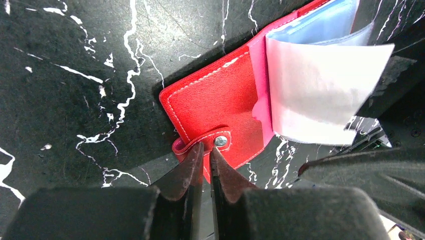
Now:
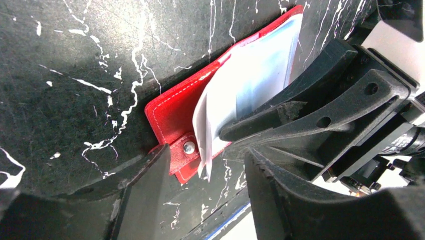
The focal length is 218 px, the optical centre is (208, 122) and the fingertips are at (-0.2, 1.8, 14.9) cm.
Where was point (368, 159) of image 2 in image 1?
out of view
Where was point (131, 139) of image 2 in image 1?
[131, 134]
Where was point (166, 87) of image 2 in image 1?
[170, 78]
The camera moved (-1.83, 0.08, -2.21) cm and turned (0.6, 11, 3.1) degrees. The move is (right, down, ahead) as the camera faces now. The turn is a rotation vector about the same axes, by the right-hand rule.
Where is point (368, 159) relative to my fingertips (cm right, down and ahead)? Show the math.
Same point in image 1: out of view, so can't triangulate
Estimated depth: about 16.1 cm
Right of the camera: about 12.0 cm
Down from the camera: about 2.8 cm
From the fingertips = (right, down, depth) - fingertips = (12.0, 2.8, 16.1) - (-0.2, 1.8, 14.9) = (12.2, 1.0, 1.2) cm
Between the fingers? no
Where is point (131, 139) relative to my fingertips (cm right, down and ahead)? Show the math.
Same point in image 1: (131, 134)
Lens distortion: small
Without the rotation = (131, 134) rotated by (-0.6, -11, -3.1) degrees = (81, 143)
Disparity in x = 81 - 131 = -50 px
Pixels from centre = 81 - 208 = -127 px
Depth = (focal length * move right - pixels from centre * move ahead) / disparity = (218 * (-1.83) - (-127) * (-2.21)) / (-50) = (-398.94 - 280.67) / (-50) = -679.61 / (-50) = 13.6 cm
Right of the camera = (x - centre x) * depth / focal length = (131 - 208) * 13.6 / 218 = -4.8 cm
Down from the camera = (y - centre y) * depth / focal length = (139 - 122) * 13.6 / 218 = 1.1 cm
From the fingertips = (right, down, depth) - fingertips = (-4.8, 1.1, 13.6) - (-0.2, 1.8, 14.9) = (-4.6, -0.7, -1.3) cm
Between the fingers? maybe
